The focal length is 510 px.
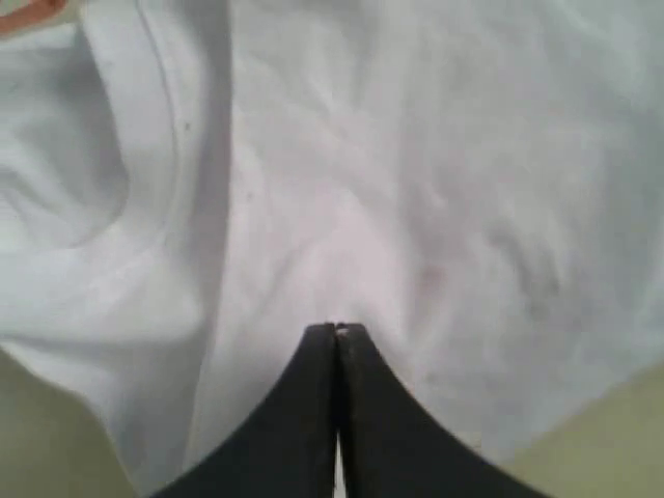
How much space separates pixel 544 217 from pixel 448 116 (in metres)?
0.046

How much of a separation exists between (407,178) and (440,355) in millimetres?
60

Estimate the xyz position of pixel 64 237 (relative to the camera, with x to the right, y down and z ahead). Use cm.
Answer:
(-10.2, 0.4, 19.7)

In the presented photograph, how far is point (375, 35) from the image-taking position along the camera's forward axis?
0.176 metres

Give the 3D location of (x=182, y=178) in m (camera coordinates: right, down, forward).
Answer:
(-0.054, -0.017, 0.185)

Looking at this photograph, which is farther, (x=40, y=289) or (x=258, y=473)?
(x=40, y=289)

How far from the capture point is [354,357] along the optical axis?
0.097m

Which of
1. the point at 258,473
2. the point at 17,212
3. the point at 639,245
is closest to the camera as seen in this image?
the point at 258,473

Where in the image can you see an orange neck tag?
(26, 14)

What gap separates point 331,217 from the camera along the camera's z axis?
181 millimetres

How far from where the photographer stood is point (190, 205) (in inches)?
7.34

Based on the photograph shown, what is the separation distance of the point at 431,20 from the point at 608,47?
0.057m

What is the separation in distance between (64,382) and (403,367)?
12.4 centimetres

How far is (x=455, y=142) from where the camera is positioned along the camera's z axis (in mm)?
175

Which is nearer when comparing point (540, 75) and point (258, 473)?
point (258, 473)

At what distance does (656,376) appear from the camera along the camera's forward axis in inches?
6.25

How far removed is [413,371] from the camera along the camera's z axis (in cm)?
16.7

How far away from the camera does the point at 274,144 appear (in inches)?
7.24
